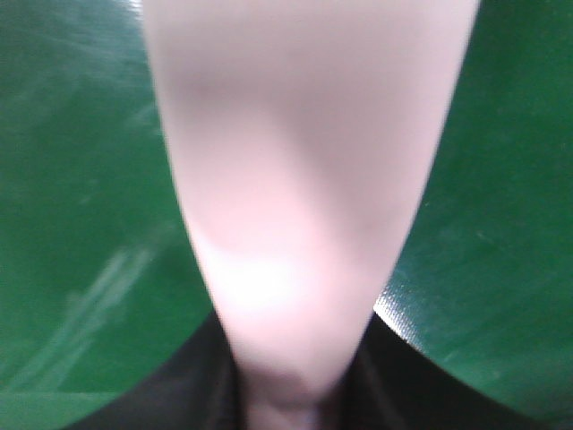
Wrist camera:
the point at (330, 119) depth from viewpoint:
7.3cm
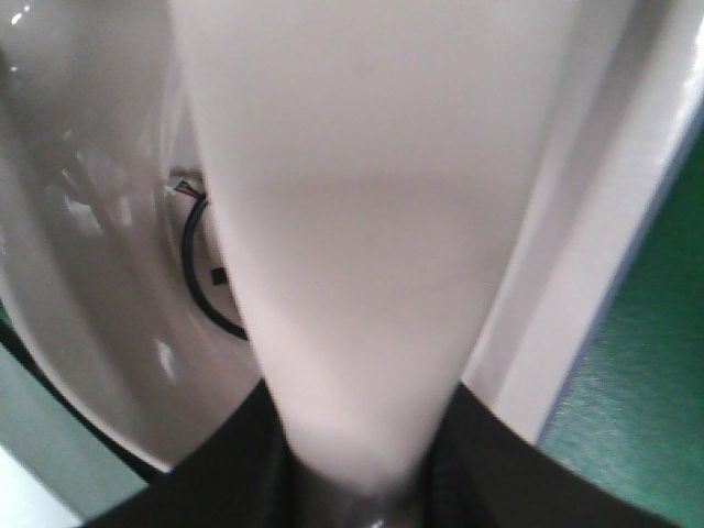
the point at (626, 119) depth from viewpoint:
17.2cm
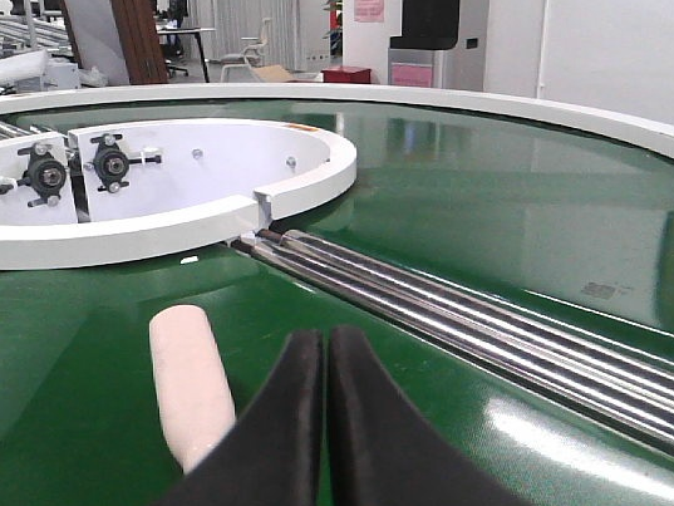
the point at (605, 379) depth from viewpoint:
44.2cm
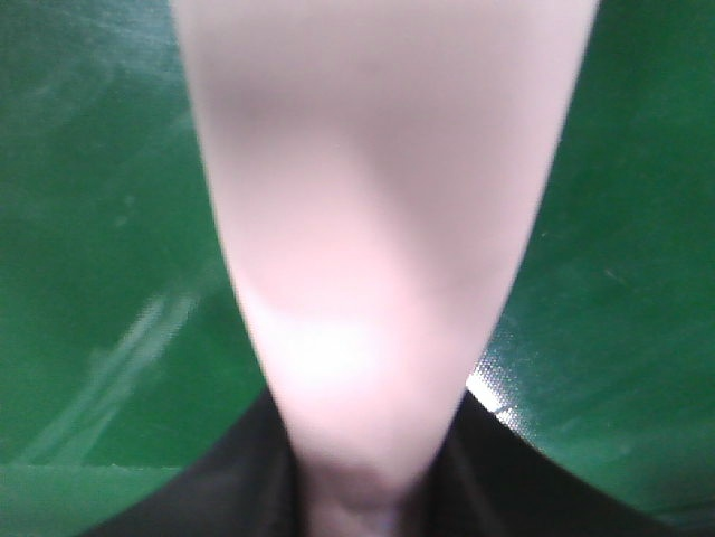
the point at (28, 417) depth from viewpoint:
19.0cm
